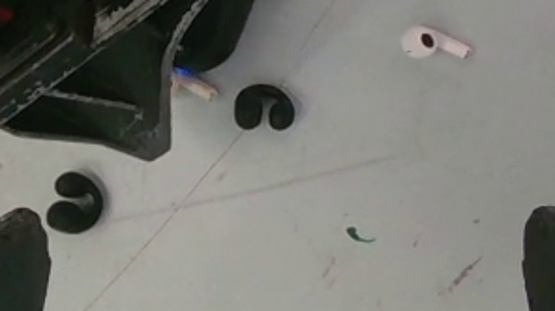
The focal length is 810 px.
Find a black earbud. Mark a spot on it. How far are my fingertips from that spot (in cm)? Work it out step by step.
Where the fingertips would meet: pixel (280, 226), depth ≈ 14.9 cm
Black earbud: pixel (257, 94), depth ≈ 35.8 cm
Ahead = object depth - fingertip depth = 35.8 - 14.9 = 20.9 cm
Right of the fingertips ≈ -1.1 cm
Down from the fingertips ≈ -3.3 cm
Total distance = sqrt(ahead^2 + right^2 + down^2) = sqrt(20.9^2 + (-1.1)^2 + (-3.3)^2) = 21.2 cm
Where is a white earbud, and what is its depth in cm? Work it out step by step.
Position in the image: (424, 42)
Edges: (402, 43), (462, 43)
Span in pixels = 462 - 402 = 60 px
Actual span ≈ 2.8 cm
Distance from the camera = focal length * actual span / span in pixels = 810 * 2.8 / 60 = 37.8 cm
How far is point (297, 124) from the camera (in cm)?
36.2
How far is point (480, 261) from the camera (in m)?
0.341
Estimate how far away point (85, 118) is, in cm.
28.0
